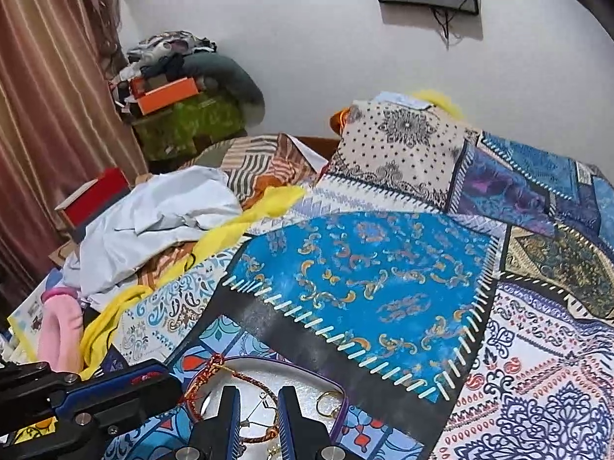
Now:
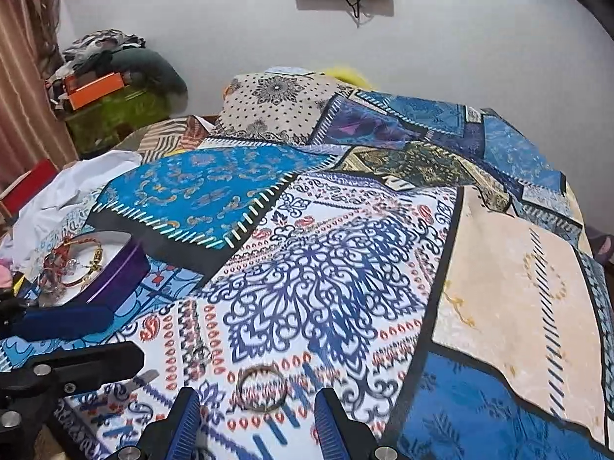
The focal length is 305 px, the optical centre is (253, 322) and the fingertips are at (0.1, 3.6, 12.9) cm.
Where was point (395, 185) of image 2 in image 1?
[574, 310]
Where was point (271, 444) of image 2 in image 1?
out of view
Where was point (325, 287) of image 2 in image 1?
out of view
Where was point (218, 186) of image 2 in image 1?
[410, 290]
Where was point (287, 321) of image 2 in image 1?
out of view
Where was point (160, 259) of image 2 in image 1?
[358, 404]
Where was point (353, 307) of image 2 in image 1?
out of view
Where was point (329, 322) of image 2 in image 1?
out of view
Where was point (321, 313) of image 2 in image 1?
out of view
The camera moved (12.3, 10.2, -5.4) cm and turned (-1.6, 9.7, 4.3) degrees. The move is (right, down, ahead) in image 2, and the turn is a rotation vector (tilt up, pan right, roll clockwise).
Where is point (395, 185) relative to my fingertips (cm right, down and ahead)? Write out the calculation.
Match in image 1: (574, 310)
Lens distortion: too large to triangulate
Depth by eye ≈ 25.9 cm
Right of the camera ≈ 14.3 cm
Down from the camera ≈ -13.7 cm
Offset = (right, down, depth) − fingertips = (14.3, -13.7, 25.9) − (0.1, 3.6, 12.9) = (14.2, -17.3, 13.0) cm
Between the fingers? no
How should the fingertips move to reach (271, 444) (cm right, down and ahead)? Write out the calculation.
Match in image 1: out of view, so can't triangulate
Depth by eye ≈ 11.2 cm
Right of the camera ≈ 0.7 cm
Down from the camera ≈ 4.7 cm
Offset = (right, down, depth) − fingertips = (0.7, 4.7, 11.2) − (0.1, 3.6, 12.9) = (0.6, 1.1, -1.7) cm
Between the fingers? yes
